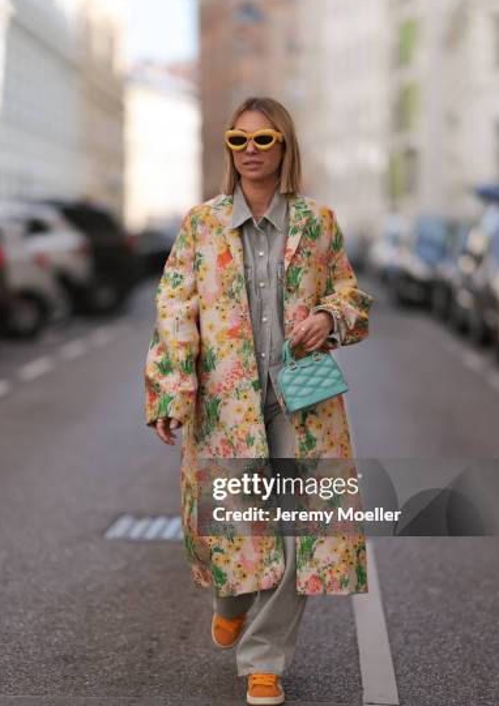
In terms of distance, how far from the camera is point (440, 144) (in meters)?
69.0

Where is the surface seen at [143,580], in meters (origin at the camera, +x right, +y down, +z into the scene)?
(-0.44, 0.93, 7.39)

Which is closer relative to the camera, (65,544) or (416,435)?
(65,544)

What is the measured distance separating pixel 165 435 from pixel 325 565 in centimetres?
59

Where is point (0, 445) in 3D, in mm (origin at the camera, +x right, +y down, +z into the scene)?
(-1705, 636, 12318)

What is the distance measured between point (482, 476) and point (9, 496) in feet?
15.6

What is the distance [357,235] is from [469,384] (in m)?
52.1

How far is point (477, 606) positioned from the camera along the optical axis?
6.89 metres

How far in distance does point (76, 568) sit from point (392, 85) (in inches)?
2900

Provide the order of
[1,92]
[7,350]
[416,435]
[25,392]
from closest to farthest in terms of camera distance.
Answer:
[416,435] < [25,392] < [7,350] < [1,92]

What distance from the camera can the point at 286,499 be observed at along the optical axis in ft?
17.1

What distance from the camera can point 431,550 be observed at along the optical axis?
8279 mm

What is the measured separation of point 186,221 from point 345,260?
502mm

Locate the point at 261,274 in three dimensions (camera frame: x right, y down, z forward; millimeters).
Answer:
(36, -228, 5236)

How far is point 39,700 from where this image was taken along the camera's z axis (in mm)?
5269

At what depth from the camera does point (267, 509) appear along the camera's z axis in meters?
5.20

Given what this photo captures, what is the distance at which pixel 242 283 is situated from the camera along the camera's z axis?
5197 mm

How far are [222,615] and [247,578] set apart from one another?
351 mm

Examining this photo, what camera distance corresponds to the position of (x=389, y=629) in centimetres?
646

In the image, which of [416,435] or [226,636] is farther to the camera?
[416,435]

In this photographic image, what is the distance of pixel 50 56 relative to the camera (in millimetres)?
65417

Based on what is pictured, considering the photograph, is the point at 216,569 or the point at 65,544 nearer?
the point at 216,569

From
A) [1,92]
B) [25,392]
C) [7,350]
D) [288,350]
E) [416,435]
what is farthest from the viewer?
[1,92]
